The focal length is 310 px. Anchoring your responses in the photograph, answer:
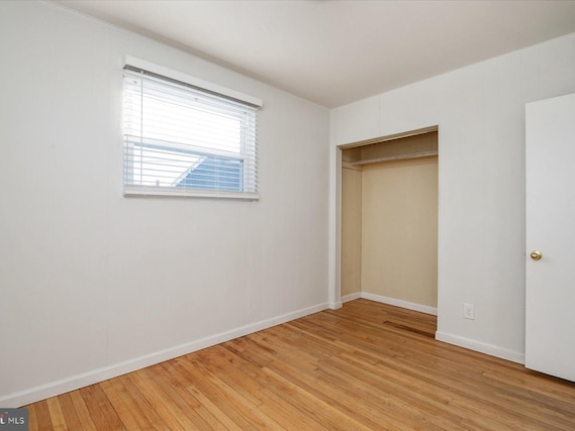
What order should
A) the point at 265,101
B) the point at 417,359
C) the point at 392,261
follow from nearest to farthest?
the point at 417,359 → the point at 265,101 → the point at 392,261

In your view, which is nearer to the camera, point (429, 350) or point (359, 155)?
point (429, 350)

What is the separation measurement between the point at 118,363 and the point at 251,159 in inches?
81.8

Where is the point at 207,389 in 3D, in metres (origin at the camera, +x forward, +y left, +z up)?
(2.10, 0.55, -1.19)

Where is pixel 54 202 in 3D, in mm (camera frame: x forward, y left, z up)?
(2011, 1547, 87)

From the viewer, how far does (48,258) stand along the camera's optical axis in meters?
1.99

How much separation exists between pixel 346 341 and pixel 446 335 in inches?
37.7

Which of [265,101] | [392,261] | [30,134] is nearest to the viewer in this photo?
[30,134]

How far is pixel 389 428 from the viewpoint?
173 centimetres

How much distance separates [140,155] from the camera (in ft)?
7.78

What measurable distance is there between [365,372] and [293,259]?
1.49m

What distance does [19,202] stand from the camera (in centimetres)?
189

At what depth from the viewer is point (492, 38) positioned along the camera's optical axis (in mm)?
2430

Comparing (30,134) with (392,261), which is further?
(392,261)

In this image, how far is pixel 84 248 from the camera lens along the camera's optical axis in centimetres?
212

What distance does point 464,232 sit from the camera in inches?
114

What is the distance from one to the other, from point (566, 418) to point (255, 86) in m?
3.48

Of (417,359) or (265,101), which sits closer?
(417,359)

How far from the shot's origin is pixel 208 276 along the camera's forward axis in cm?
280

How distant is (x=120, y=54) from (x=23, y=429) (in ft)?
8.14

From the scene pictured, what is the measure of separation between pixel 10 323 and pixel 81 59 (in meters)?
1.79

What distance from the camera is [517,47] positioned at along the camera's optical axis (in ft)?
8.42

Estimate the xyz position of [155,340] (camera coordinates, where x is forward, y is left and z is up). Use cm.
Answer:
(246, 107, -101)
